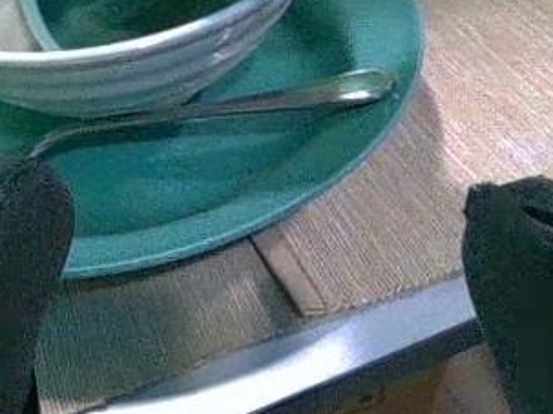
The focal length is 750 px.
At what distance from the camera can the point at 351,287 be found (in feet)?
0.77

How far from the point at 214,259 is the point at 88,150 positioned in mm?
64

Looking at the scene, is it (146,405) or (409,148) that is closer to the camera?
(146,405)

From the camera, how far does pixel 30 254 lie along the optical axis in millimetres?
84

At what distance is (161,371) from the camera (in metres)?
0.21

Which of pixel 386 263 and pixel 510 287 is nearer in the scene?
pixel 510 287

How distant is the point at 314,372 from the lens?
218 mm

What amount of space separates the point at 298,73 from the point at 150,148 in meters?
0.06

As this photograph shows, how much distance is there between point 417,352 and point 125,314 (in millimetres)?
86

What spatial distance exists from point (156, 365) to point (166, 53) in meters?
0.09

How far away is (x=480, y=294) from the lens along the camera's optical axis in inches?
3.97

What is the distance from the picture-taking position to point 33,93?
215 millimetres

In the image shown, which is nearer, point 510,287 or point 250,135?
point 510,287

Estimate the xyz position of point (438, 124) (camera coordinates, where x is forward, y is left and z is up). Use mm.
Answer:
(279, -59, 31)

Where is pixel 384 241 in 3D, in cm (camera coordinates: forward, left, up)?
(24.5, -3.4, -1.1)

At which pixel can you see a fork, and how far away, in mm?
(163, 117), 245 mm

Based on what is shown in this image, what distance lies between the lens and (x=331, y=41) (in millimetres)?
281

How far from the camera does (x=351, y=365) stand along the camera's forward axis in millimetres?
220
